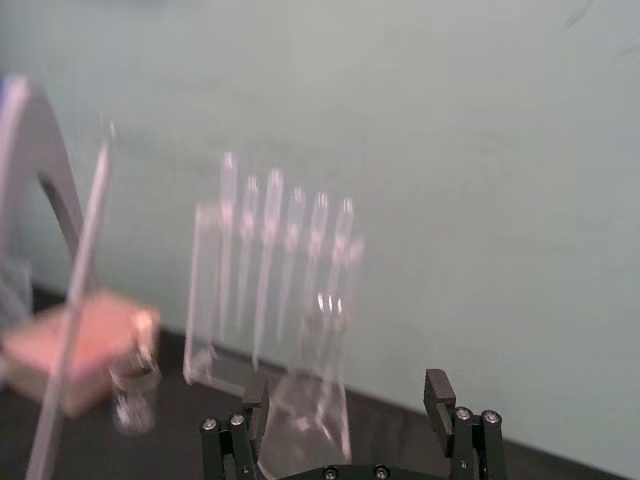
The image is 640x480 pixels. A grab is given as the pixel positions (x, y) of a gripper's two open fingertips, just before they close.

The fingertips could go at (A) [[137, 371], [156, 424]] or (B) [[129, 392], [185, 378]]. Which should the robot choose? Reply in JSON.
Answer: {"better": "A", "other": "finger_hits_object"}

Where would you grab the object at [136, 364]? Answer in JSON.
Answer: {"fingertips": [[97, 404], [169, 394]]}

